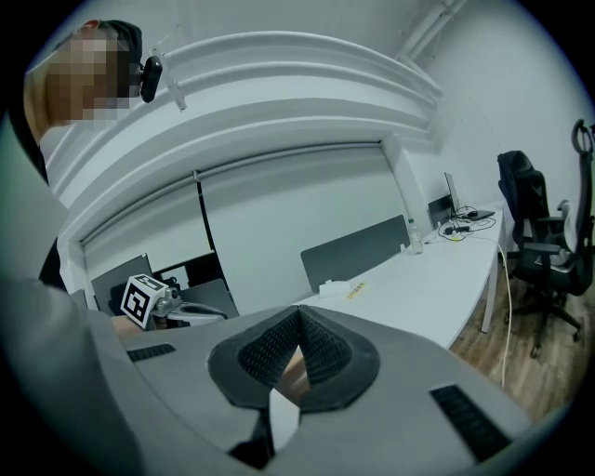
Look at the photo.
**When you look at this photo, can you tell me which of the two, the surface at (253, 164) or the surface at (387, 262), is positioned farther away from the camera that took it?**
The surface at (253, 164).

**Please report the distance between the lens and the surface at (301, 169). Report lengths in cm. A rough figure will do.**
106 cm.

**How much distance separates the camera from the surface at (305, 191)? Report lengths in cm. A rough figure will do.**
104 cm.

